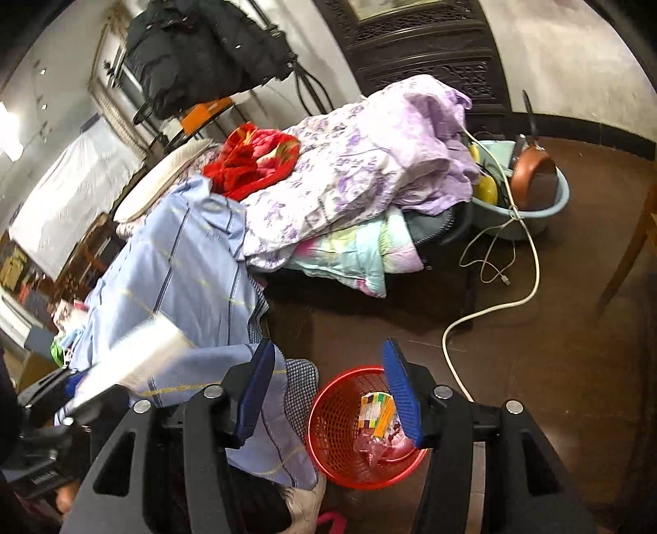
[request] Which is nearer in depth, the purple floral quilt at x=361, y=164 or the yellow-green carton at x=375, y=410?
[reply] The purple floral quilt
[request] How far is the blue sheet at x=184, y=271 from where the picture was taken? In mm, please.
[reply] 416 mm
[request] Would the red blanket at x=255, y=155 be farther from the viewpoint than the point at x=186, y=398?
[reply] Yes
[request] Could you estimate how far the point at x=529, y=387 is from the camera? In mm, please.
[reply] 372 mm
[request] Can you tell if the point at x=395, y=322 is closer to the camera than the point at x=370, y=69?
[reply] Yes
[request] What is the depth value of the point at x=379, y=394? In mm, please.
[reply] 460 mm
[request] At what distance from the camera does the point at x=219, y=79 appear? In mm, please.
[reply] 693 mm
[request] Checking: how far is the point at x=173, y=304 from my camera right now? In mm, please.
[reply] 352 mm
